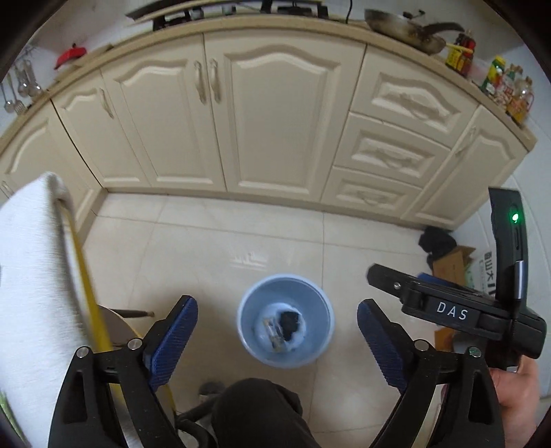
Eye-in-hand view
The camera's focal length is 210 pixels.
Would you say the surface at 179,239 or the surface at 235,148 is farther from the camera? Answer: surface at 179,239
Tell me how far into the scene the surface at 432,109 sits, measured from the camera. Give it in mm. Leave out the unit. Answer: 344
Report the depth value at the surface at 256,60. Give it in mm. Leave out the unit. Answer: 336
Range to the surface at 202,239 (mm)? Leave out the unit. Answer: 764
how far the surface at 318,407 from the surface at 202,239
Give it in mm. Leave out the unit. Answer: 695
